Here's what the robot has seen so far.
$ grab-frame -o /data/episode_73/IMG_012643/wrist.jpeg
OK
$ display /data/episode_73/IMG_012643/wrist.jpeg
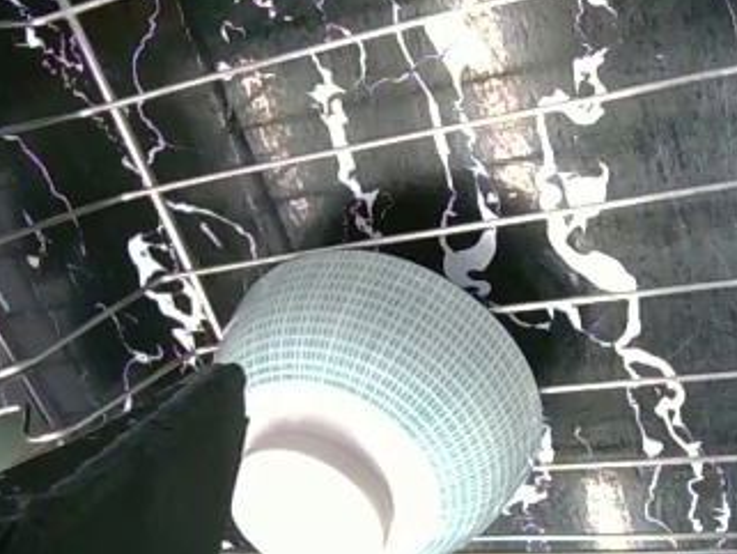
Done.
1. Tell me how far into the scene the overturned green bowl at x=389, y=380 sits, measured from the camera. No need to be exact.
around 26 cm
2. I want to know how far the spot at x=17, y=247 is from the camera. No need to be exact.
around 39 cm
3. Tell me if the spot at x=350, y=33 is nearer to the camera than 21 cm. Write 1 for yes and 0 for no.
0
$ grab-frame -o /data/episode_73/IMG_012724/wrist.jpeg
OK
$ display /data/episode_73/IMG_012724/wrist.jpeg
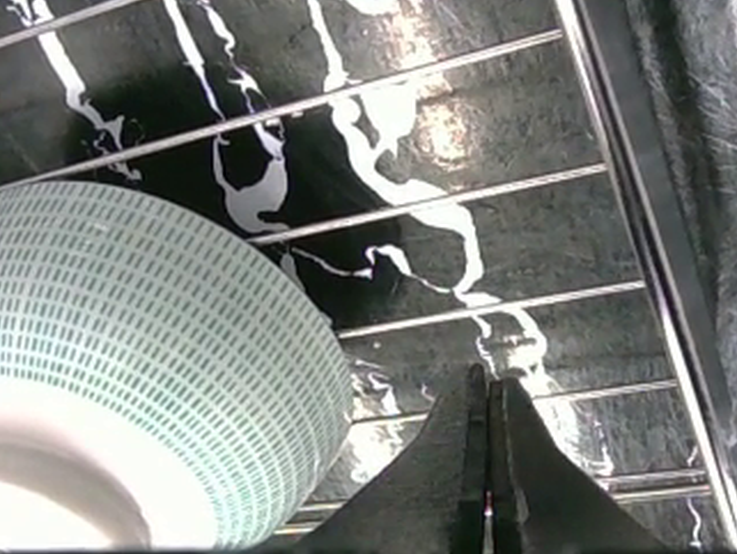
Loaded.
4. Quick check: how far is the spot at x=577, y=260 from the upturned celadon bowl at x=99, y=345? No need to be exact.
around 11 cm
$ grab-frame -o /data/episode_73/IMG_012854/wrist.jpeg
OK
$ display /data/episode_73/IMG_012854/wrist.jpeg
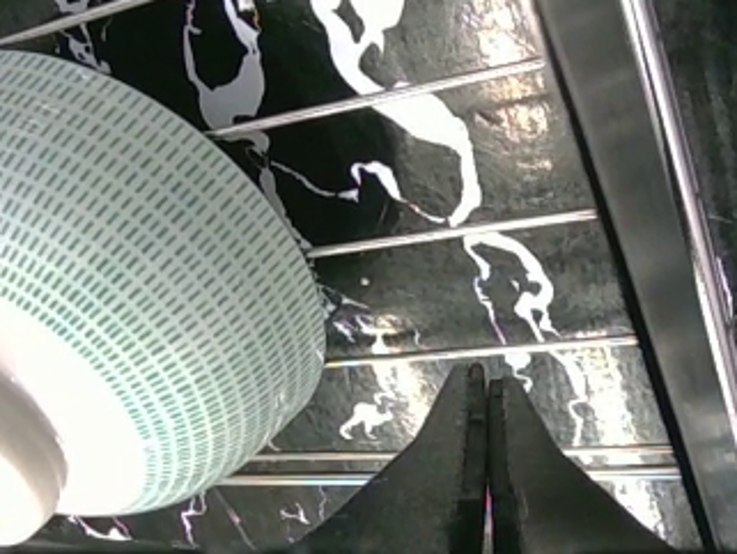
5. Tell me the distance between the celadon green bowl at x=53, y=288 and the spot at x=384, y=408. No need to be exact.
around 12 cm
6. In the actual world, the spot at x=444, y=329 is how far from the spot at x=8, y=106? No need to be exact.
around 11 cm
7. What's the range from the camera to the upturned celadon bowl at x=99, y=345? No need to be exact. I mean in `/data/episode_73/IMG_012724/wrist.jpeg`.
around 19 cm
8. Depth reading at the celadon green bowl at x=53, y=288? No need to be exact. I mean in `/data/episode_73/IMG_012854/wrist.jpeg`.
around 17 cm
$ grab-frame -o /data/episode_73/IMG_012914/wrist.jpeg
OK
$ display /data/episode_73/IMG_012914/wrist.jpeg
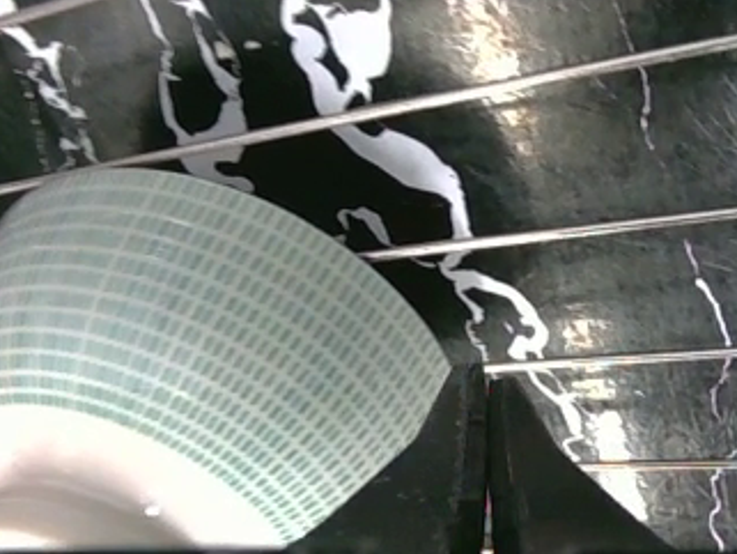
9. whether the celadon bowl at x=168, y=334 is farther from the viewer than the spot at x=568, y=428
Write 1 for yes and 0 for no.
0
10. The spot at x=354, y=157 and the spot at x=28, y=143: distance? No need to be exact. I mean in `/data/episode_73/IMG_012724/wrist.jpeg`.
around 9 cm
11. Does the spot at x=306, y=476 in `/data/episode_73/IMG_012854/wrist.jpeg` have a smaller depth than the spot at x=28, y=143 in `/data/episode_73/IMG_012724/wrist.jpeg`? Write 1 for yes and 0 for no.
0
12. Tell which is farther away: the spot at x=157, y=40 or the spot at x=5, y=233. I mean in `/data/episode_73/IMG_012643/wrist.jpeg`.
the spot at x=5, y=233
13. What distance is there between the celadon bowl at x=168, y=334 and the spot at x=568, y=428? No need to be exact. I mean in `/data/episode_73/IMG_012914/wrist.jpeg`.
around 11 cm
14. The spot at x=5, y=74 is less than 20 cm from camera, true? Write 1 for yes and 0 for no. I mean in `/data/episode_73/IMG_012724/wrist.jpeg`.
0
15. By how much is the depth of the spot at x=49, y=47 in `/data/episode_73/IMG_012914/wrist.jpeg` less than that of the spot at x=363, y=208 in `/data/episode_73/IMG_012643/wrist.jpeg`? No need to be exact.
11 cm
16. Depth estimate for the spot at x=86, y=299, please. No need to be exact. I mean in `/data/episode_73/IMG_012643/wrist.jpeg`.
around 39 cm
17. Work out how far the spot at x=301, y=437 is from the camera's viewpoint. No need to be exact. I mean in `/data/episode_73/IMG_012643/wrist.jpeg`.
around 26 cm
